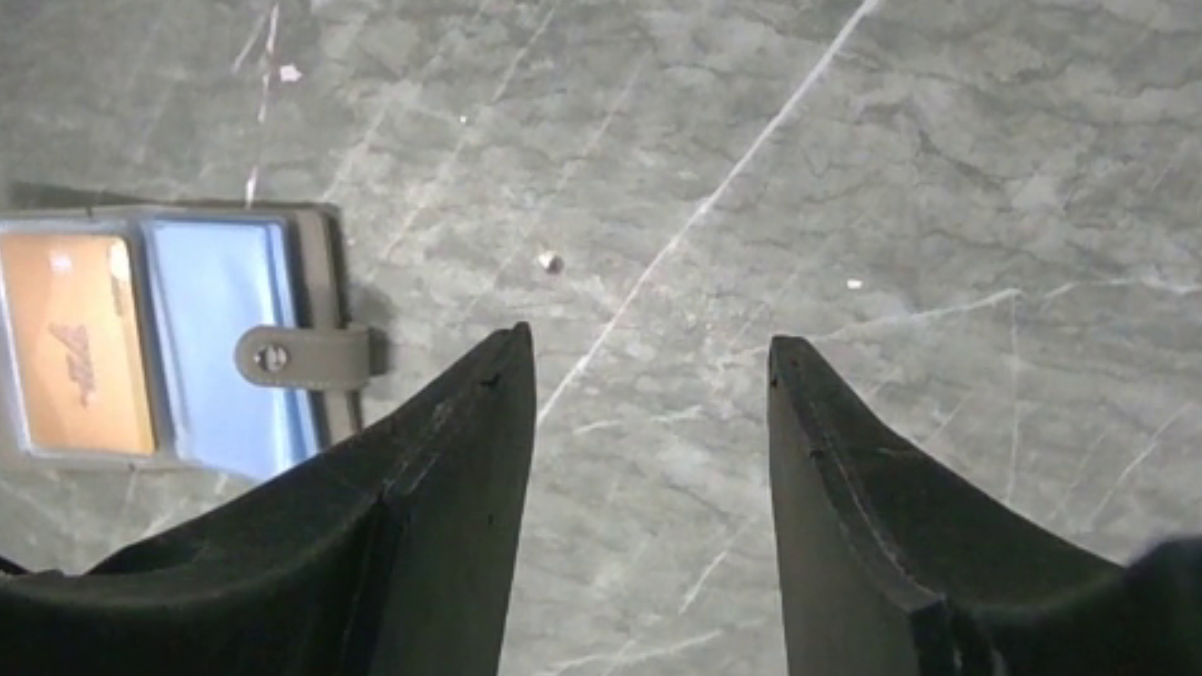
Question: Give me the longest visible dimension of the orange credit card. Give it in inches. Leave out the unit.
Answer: 3.4

